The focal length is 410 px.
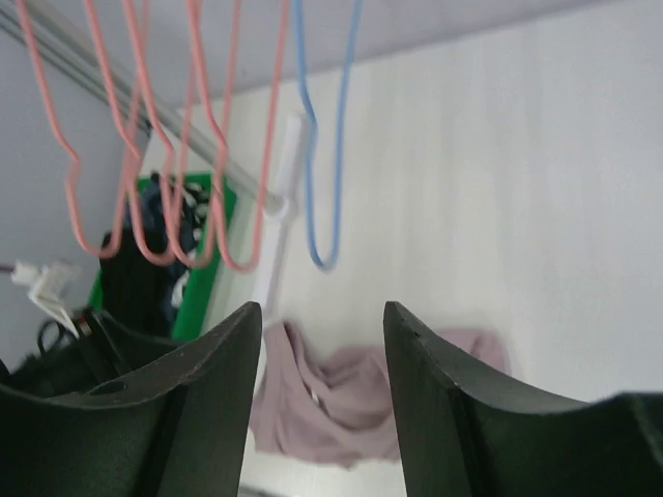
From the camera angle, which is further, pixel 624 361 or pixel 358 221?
pixel 358 221

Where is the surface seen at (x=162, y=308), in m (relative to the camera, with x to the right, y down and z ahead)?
(-0.271, 0.090, 0.646)

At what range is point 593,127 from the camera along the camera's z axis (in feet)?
1.679

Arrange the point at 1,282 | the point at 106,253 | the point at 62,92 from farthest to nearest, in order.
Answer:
the point at 62,92
the point at 1,282
the point at 106,253

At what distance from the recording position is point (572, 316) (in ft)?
1.485

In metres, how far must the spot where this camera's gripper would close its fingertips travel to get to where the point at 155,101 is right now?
0.389

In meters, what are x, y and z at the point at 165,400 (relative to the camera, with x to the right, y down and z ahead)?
(-0.026, 0.023, 0.063)

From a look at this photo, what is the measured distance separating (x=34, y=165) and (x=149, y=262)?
368mm

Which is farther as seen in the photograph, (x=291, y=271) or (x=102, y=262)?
(x=102, y=262)

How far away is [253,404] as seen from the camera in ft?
1.775

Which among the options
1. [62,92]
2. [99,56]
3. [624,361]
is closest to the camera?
[99,56]

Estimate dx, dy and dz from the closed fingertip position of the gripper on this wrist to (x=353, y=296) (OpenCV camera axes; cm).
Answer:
(3.5, 4.3, 42.8)

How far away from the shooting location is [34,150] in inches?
30.78

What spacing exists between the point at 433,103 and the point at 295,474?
57.2cm

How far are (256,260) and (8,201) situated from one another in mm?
495

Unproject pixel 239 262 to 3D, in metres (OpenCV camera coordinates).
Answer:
(-0.155, 0.018, 0.690)

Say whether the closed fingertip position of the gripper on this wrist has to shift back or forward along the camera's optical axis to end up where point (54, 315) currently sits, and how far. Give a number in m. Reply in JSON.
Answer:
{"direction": "forward", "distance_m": 0.224}

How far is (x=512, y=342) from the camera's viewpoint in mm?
471

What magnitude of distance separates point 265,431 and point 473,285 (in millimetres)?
324

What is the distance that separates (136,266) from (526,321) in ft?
1.867

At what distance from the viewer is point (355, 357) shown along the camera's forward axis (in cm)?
52.4

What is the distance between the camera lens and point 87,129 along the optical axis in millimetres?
876

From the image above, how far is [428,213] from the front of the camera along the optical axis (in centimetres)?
57.1

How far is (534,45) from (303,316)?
52.2 centimetres

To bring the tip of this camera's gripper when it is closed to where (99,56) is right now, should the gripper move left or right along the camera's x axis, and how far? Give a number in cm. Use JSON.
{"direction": "left", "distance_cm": 20.7}

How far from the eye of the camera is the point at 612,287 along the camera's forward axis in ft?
1.462

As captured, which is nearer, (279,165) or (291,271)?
(291,271)
